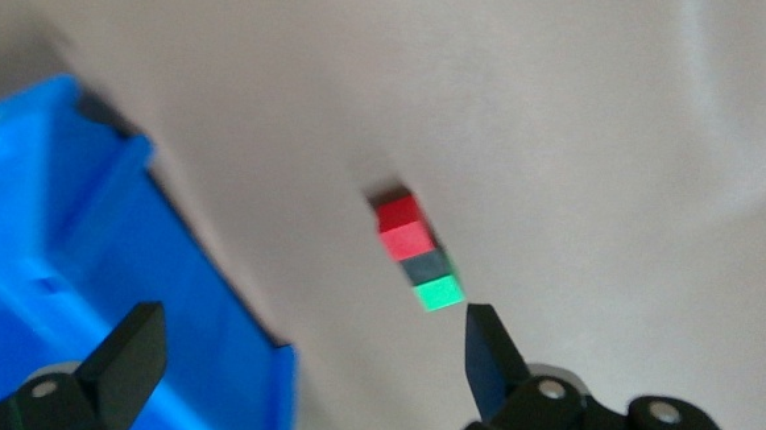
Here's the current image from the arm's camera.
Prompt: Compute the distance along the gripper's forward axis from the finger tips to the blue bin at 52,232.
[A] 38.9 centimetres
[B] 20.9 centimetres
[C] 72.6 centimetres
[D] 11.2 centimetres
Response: D

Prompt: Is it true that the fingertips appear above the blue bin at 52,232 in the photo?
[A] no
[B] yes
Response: A

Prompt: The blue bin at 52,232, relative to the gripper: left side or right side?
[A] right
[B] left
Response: B

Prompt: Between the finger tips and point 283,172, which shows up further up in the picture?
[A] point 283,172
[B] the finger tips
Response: A

